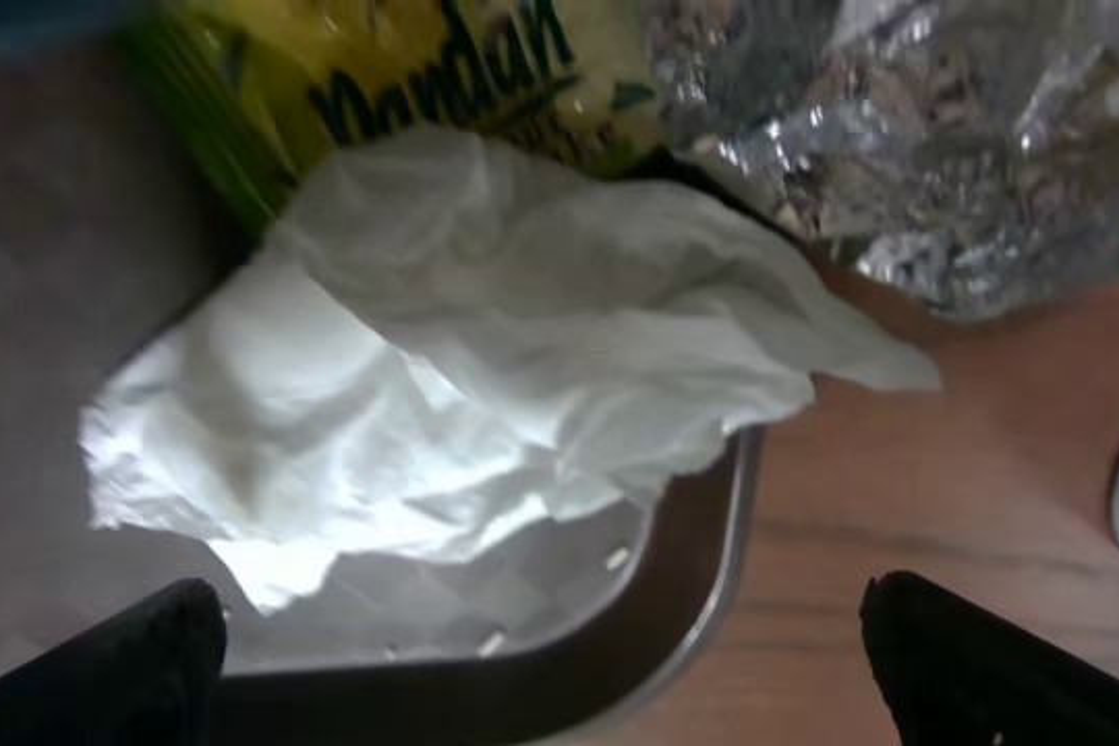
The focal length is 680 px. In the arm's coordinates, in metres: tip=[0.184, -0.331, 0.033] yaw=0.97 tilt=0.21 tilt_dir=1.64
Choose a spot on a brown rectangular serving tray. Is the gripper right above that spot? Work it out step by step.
Brown rectangular serving tray: pixel (707, 601)
Going straight down, the gripper lands at: (517, 522)
Error right in the image ≈ 0.042 m
Error up in the image ≈ -0.028 m
Image right, in the arm's axes = (cos(yaw), sin(yaw)) = (cos(0.97), sin(0.97)) = (0.565, 0.825)
Image up, in the arm's axes = (-sin(yaw), cos(yaw)) = (-0.825, 0.565)
Move = error right × image right + error up × image up = 0.042 × (0.565, 0.825) + (-0.028) × (-0.825, 0.565) = (0.047, 0.019) m
Target = tip + move = (0.184, -0.331) + (0.047, 0.019) = (0.231, -0.312) m
Distance to move = √(0.047² + 0.019²) = 0.051 m
Lined up (within 0.02 m)? 0.051 ≥ 0.02, so no
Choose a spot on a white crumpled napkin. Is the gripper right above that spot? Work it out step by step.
White crumpled napkin: pixel (479, 394)
Going straight down, the gripper lands at: (517, 522)
Error right in the image ≈ -0.006 m
Error up in the image ≈ 0.028 m
Image right, in the arm's axes = (cos(yaw), sin(yaw)) = (cos(0.97), sin(0.97)) = (0.565, 0.825)
Image up, in the arm's axes = (-sin(yaw), cos(yaw)) = (-0.825, 0.565)
Move = error right × image right + error up × image up = -0.006 × (0.565, 0.825) + 0.028 × (-0.825, 0.565) = (-0.026, 0.011) m
Target = tip + move = (0.184, -0.331) + (-0.026, 0.011) = (0.158, -0.320) m
Distance to move = √((-0.026)² + 0.011²) = 0.028 m
Lined up (within 0.02 m)? 0.028 ≥ 0.02, so no
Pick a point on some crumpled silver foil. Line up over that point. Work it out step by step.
Crumpled silver foil: pixel (914, 125)
Going straight down, the gripper lands at: (517, 522)
Error right in the image ≈ 0.054 m
Error up in the image ≈ 0.066 m
Image right, in the arm's axes = (cos(yaw), sin(yaw)) = (cos(0.97), sin(0.97)) = (0.565, 0.825)
Image up, in the arm's axes = (-sin(yaw), cos(yaw)) = (-0.825, 0.565)
Move = error right × image right + error up × image up = 0.054 × (0.565, 0.825) + 0.066 × (-0.825, 0.565) = (-0.024, 0.082) m
Target = tip + move = (0.184, -0.331) + (-0.024, 0.082) = (0.160, -0.249) m
Distance to move = √((-0.024)² + 0.082²) = 0.085 m
Lined up already (within 0.02 m)? 0.085 ≥ 0.02, so no
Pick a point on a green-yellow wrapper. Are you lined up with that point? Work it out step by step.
Green-yellow wrapper: pixel (417, 73)
Going straight down, the gripper lands at: (517, 522)
Error right in the image ≈ -0.013 m
Error up in the image ≈ 0.072 m
Image right, in the arm's axes = (cos(yaw), sin(yaw)) = (cos(0.97), sin(0.97)) = (0.565, 0.825)
Image up, in the arm's axes = (-sin(yaw), cos(yaw)) = (-0.825, 0.565)
Move = error right × image right + error up × image up = -0.013 × (0.565, 0.825) + 0.072 × (-0.825, 0.565) = (-0.067, 0.030) m
Target = tip + move = (0.184, -0.331) + (-0.067, 0.030) = (0.117, -0.301) m
Distance to move = √((-0.067)² + 0.030²) = 0.073 m
Lined up (within 0.02 m)? 0.073 ≥ 0.02, so no
